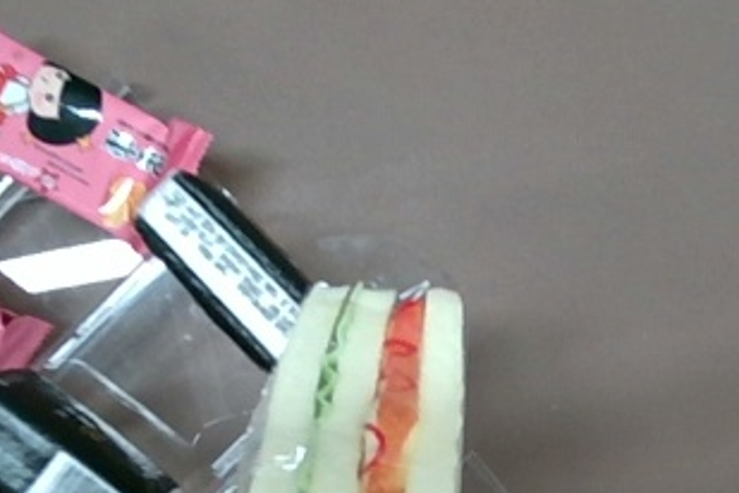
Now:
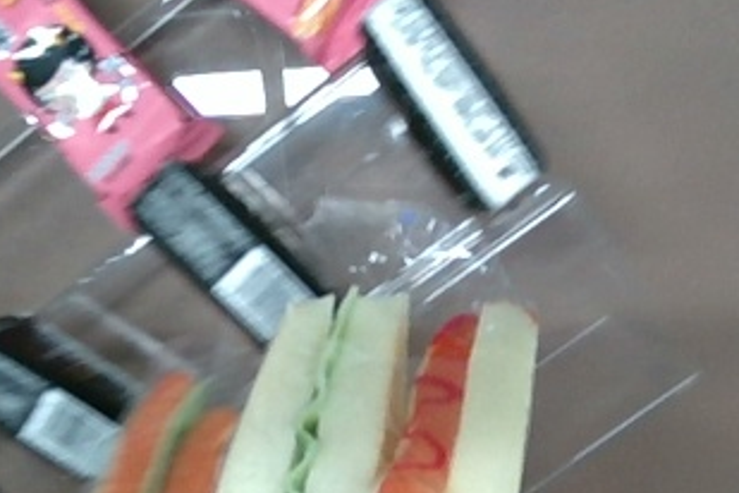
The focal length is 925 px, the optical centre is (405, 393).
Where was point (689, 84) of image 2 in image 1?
[515, 216]
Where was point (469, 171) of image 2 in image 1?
[264, 346]
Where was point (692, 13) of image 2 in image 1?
[505, 149]
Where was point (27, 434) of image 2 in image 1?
out of view
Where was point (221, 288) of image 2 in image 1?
out of view
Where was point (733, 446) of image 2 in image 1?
out of view
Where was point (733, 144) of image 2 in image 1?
[567, 267]
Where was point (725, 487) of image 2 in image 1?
out of view
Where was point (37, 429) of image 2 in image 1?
out of view
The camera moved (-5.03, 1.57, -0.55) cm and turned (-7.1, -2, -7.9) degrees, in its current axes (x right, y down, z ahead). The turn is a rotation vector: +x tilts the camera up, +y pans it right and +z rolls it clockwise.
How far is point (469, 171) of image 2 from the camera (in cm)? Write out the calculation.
In image 1: (264, 346)
Lens distortion: small
With the camera's turn undone = (264, 346) rotated by (7.1, 2, 7.9) degrees = (311, 214)
Shift in x = 311 - 469 = -158 px
Pixels from centre = 311 - 405 = -94 px
Depth = (focal length × move right - pixels from centre × move ahead) / shift = (925 × (-5.03) - (-94) × (-0.55)) / (-158) = (-4652.75 - 51.7) / (-158) = -4704.45 / (-158) = 29.8 cm
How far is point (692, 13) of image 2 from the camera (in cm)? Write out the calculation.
In image 1: (505, 149)
Lens distortion: small
With the camera's turn undone = (505, 149) rotated by (7.1, 2, 7.9) degrees = (585, 40)
Shift in x = 585 - 692 = -107 px
Pixels from centre = 585 - 405 = 180 px
Depth = (focal length × move right - pixels from centre × move ahead) / shift = (925 × (-5.03) - 180 × (-0.55)) / (-107) = (-4652.75 - (-99)) / (-107) = -4553.75 / (-107) = 42.6 cm
